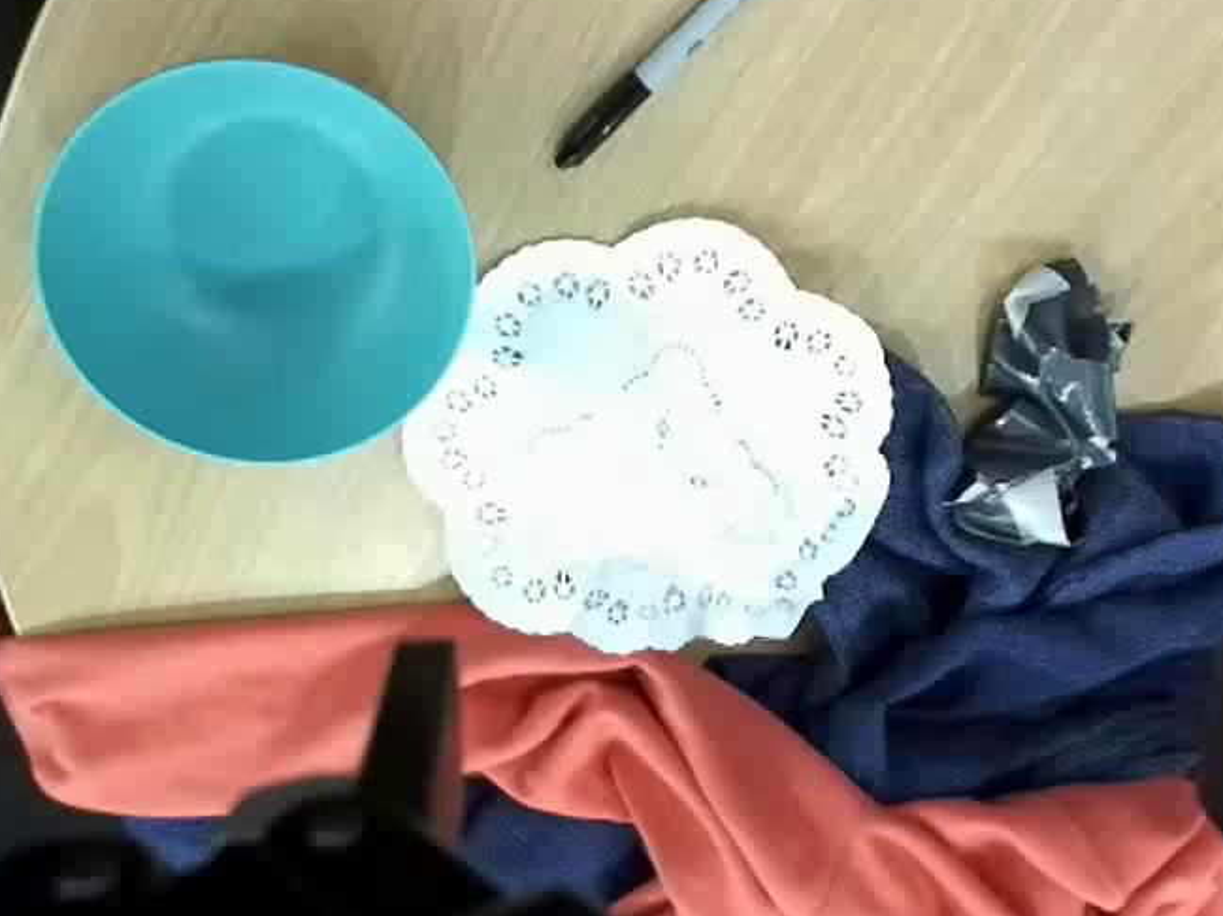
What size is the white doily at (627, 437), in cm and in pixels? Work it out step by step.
Actual size ≈ 23.2 cm
Edge pixels: (405, 456), (890, 415)
Size in the image = √((890 − 405)² + (456 − 415)²) = 487 px
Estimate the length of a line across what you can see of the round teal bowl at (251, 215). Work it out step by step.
Actual size ≈ 16.7 cm
Edge pixels: (50, 179), (456, 342)
Size in the image = √((456 − 50)² + (342 − 179)²) = 437 px
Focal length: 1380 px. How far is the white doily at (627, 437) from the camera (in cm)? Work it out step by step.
Distance = focal length × actual size / size in the image = 1380 × 23.2 / 487 = 65.7 cm
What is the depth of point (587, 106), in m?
0.59
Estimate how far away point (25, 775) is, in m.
1.08
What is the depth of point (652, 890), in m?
0.75
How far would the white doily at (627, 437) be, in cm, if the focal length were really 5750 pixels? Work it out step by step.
Distance = focal length × actual size / size in the image = 5750 × 23.2 / 487 = 273.9 cm
